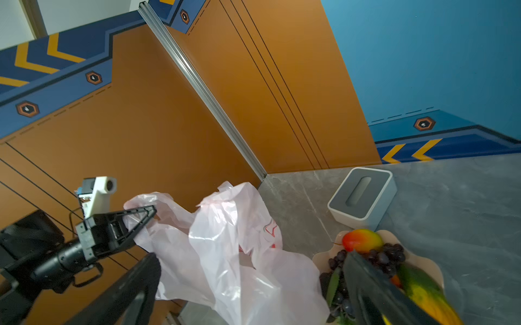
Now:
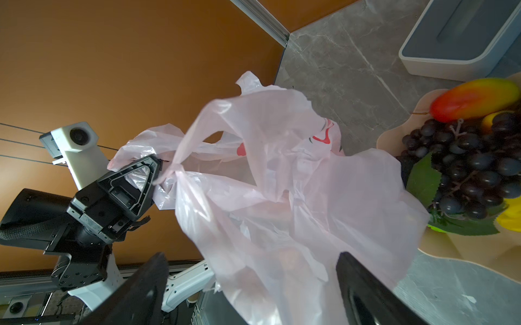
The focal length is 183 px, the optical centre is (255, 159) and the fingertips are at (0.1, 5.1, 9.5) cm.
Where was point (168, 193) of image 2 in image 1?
[150, 235]
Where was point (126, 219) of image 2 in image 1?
[106, 249]
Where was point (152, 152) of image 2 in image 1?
[155, 203]
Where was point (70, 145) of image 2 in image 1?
[103, 187]
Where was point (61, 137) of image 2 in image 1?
[101, 181]
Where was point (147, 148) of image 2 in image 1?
[153, 200]
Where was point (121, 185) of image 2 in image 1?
[119, 221]
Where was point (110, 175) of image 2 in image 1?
[118, 211]
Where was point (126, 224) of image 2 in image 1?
[104, 253]
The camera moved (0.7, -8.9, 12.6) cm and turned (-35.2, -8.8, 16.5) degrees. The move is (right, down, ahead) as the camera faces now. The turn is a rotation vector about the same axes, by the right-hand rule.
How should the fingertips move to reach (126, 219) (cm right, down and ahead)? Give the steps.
In image 1: (106, 249)
Lens distortion: small
With the camera's turn undone = (106, 249) rotated by (35.2, 8.8, -16.5) degrees = (173, 155)
Parallax in y = 155 - 219 = -64 px
Pixels from centre = 155 - 159 = -4 px
Depth = (focal length * move down - pixels from centre * move ahead) / parallax = (183 * (-8.9) - (-4) * 12.6) / (-64) = (-1628.7 - (-50.4)) / (-64) = -1578.3 / (-64) = 24.7 cm
Right of the camera: about -17.5 cm
Down from the camera: about 7.7 cm
From the fingertips = (right, down, depth) - fingertips = (-17.5, 7.7, 24.7) - (0.1, 5.1, 9.5) = (-17.6, 2.6, 15.2) cm
Is that point where the fingertips would close? no
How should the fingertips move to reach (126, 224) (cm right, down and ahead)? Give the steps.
In image 1: (104, 253)
Lens distortion: small
With the camera's turn undone = (104, 253) rotated by (35.2, 8.8, -16.5) degrees = (174, 158)
Parallax in y = 158 - 224 = -66 px
Pixels from centre = 158 - 159 = -1 px
Depth = (focal length * move down - pixels from centre * move ahead) / parallax = (183 * (-8.9) - (-1) * 12.6) / (-66) = (-1628.7 - (-12.6)) / (-66) = -1616.1 / (-66) = 24.5 cm
Right of the camera: about -17.2 cm
Down from the camera: about 8.2 cm
From the fingertips = (right, down, depth) - fingertips = (-17.2, 8.2, 24.5) - (0.1, 5.1, 9.5) = (-17.3, 3.1, 15.0) cm
Is that point where the fingertips would close? no
